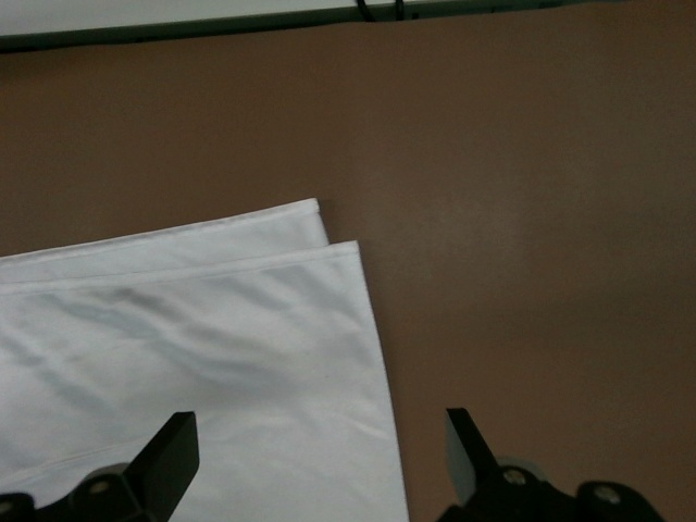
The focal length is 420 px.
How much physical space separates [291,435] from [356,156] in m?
0.235

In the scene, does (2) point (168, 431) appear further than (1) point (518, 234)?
No

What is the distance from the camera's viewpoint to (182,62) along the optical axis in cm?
34.0

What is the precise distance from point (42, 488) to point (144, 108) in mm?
316

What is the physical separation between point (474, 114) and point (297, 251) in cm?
18.7

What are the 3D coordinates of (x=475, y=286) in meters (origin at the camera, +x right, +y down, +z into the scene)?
(0.105, 0.020, 0.351)

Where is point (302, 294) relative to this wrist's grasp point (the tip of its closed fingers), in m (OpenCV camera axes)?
(-0.028, -0.034, 0.178)

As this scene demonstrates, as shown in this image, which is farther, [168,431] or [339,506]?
[339,506]

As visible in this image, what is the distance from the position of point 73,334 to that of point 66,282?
42mm

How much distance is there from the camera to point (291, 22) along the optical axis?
1.137 ft

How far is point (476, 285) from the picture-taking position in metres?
0.351

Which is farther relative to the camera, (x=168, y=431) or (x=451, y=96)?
(x=451, y=96)

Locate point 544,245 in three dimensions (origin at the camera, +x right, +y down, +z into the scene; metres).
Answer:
(0.164, -0.015, 0.354)

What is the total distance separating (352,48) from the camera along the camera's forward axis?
0.346 metres

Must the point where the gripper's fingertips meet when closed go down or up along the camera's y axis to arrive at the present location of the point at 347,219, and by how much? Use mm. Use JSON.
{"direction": "up", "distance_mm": 96}

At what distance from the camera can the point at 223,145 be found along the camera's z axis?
341 mm

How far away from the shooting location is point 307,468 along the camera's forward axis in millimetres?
345

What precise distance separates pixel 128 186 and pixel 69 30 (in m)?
0.134

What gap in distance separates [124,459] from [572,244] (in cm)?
41.1

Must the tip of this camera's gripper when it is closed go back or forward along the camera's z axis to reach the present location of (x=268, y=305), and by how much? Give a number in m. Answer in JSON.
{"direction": "forward", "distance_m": 0.178}

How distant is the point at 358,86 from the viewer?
34.6 cm

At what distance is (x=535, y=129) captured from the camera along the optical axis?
13.90 inches

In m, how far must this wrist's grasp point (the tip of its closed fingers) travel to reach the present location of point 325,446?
0.203

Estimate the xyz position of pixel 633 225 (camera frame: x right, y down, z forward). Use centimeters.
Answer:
(24.2, -3.2, 35.7)

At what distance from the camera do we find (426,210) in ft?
1.146
